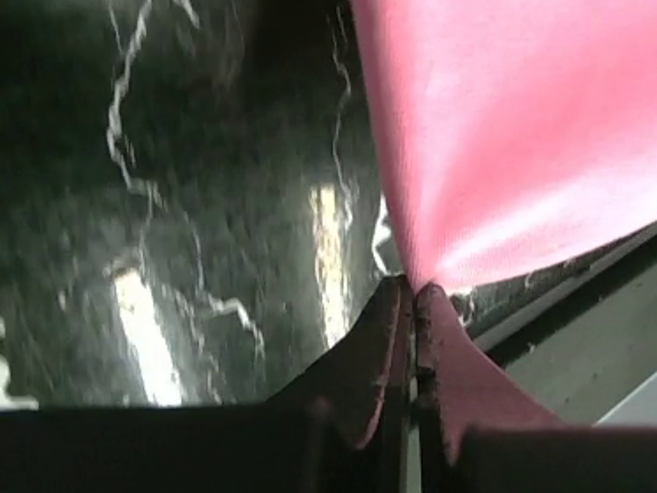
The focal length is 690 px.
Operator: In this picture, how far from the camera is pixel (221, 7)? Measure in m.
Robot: 0.140
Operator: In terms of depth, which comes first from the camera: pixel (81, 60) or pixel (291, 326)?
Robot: pixel (81, 60)
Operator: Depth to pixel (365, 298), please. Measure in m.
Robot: 0.219
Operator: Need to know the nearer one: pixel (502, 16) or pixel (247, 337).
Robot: pixel (502, 16)
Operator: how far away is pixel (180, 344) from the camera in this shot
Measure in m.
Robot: 0.184
